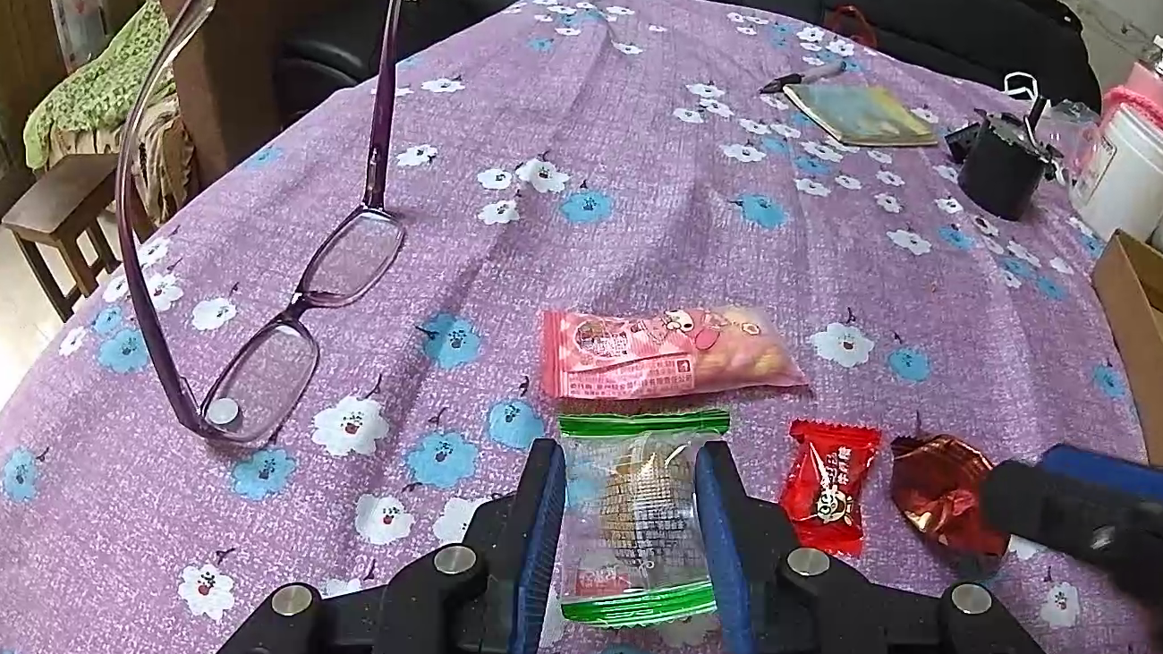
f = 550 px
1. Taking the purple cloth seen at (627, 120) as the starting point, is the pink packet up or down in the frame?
down
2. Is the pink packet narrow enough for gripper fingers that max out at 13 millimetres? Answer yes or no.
no
